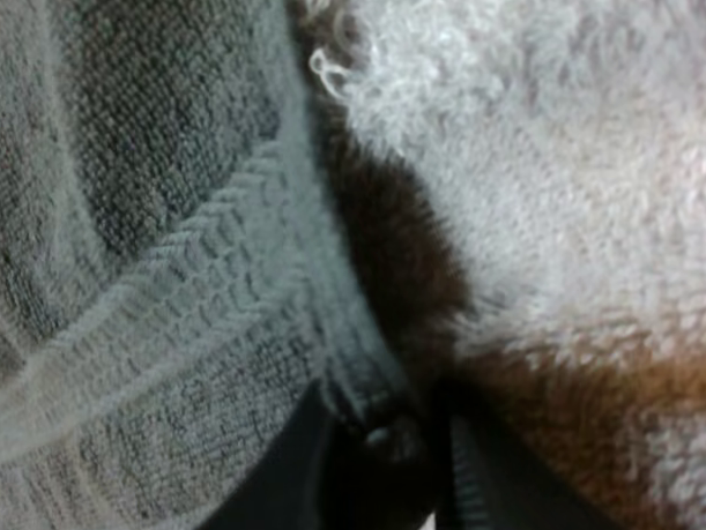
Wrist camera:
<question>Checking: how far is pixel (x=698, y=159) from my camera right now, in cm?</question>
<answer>8.8 cm</answer>
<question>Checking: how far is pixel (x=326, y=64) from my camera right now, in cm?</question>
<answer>11.1 cm</answer>
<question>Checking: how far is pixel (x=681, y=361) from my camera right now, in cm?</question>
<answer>9.6 cm</answer>
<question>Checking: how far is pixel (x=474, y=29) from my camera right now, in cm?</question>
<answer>10.2 cm</answer>
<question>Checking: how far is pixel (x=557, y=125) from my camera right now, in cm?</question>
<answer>9.8 cm</answer>
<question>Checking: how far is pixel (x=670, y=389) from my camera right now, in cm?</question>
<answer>9.8 cm</answer>
